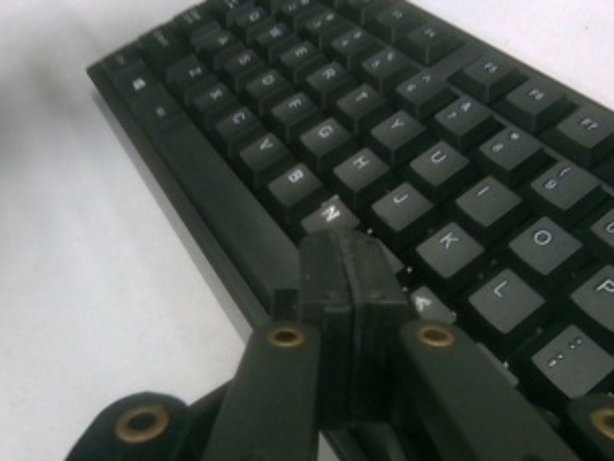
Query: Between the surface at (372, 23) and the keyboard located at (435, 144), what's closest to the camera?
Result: The keyboard located at (435, 144).
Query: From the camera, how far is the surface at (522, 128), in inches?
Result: 5.6 inches.
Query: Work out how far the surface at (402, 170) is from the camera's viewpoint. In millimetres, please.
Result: 138 millimetres.
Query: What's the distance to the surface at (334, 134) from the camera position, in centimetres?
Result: 14.7 centimetres.
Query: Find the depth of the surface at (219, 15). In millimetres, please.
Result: 202 millimetres.
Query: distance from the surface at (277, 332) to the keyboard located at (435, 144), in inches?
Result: 3.7 inches.
